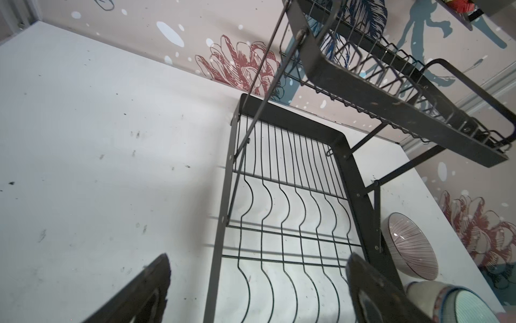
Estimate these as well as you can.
The dish rack at (x=289, y=237) lies ahead of the gripper tips, along the gripper axis, by 15.7 cm.
Measured left/right from the fingertips, the dish rack at (x=289, y=237) sits 5.7 cm right.
